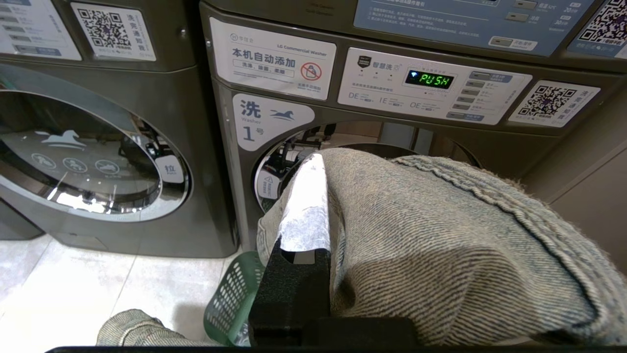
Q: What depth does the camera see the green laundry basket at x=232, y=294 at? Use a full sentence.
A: The distance from the camera to the green laundry basket at x=232, y=294 is 96.8 cm.
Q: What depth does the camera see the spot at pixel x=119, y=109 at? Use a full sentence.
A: The distance from the camera to the spot at pixel x=119, y=109 is 62.7 cm.
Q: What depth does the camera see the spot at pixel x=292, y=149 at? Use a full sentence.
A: The distance from the camera to the spot at pixel x=292, y=149 is 65.8 cm.
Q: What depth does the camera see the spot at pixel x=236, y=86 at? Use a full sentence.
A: The distance from the camera to the spot at pixel x=236, y=86 is 54.7 cm.
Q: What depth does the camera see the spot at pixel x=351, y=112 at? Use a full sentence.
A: The distance from the camera to the spot at pixel x=351, y=112 is 55.2 cm.
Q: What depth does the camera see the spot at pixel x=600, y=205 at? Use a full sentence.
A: The distance from the camera to the spot at pixel x=600, y=205 is 68.7 cm.
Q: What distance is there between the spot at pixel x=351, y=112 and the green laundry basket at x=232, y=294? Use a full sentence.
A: distance from the spot at pixel x=351, y=112 to the green laundry basket at x=232, y=294 is roughly 70.2 cm
